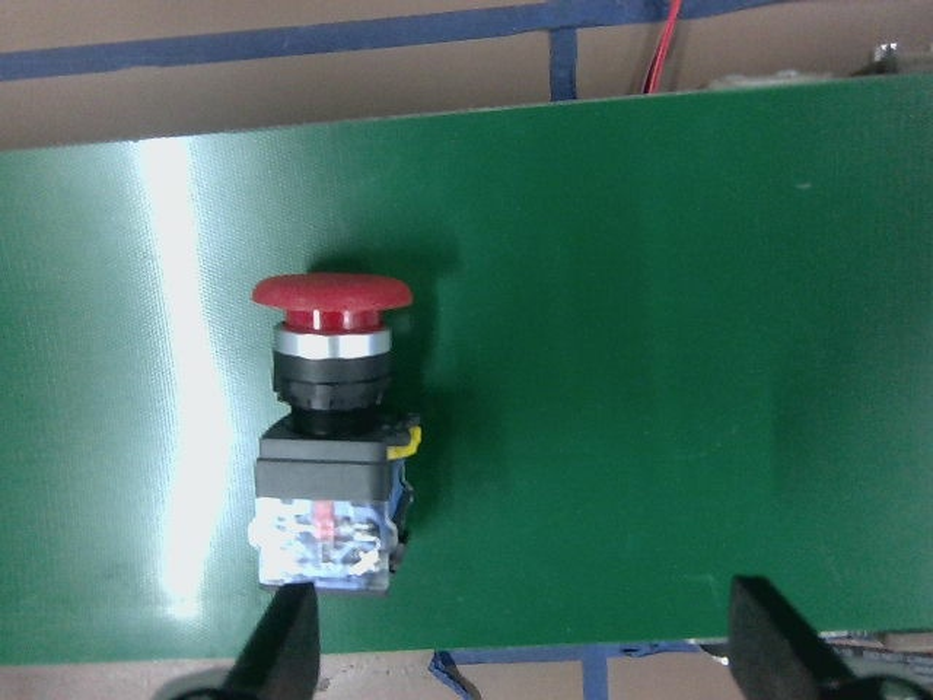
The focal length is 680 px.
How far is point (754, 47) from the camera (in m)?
0.241
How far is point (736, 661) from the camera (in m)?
0.141
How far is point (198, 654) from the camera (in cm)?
20.2
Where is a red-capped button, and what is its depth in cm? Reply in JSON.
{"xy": [322, 302], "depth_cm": 16.1}
